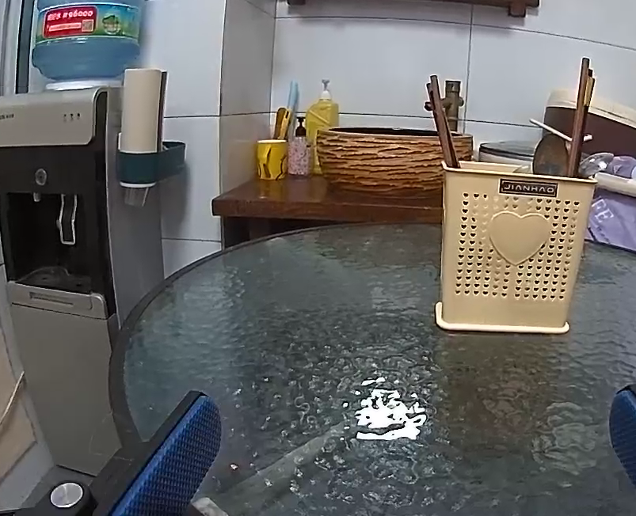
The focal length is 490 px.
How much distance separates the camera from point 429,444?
29.6 centimetres

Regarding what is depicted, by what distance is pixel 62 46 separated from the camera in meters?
0.852

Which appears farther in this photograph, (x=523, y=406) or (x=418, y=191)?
(x=418, y=191)

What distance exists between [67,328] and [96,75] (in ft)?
1.793

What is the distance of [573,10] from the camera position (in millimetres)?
1192

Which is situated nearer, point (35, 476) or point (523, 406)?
point (523, 406)

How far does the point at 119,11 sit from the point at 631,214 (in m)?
1.190

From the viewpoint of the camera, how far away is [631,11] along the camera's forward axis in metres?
1.145

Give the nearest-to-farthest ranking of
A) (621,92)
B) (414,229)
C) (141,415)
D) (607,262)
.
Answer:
(141,415)
(607,262)
(414,229)
(621,92)

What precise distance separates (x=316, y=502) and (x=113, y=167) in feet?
2.786

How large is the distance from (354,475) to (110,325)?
84.4 cm

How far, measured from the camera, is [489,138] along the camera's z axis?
1.361 metres

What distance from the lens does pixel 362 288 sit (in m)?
0.567

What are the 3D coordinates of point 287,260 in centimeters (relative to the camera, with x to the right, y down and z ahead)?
(-4.2, 0.4, 66.2)

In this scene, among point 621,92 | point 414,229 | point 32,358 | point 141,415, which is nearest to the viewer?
point 141,415

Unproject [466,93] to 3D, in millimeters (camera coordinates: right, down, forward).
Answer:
(426, -492, 1338)

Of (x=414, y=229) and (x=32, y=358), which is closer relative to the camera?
(x=414, y=229)

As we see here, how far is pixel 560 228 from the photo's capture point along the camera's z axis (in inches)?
15.71

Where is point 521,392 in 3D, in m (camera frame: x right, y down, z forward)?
(0.155, 0.107, 0.344)

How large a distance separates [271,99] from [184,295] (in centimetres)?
103.3

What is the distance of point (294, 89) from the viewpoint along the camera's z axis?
1411mm

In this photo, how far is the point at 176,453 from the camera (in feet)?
0.321

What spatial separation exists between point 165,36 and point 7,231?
22.82 inches
